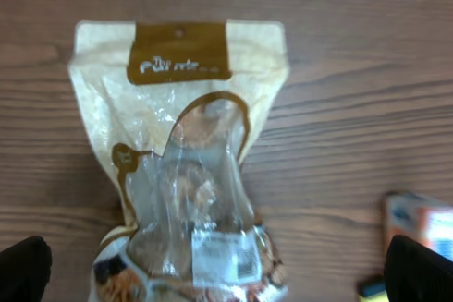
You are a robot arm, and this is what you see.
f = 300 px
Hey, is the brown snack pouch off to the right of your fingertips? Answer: no
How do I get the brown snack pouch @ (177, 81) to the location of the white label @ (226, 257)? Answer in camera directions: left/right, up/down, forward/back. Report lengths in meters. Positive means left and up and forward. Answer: [-0.035, -0.124, -0.012]
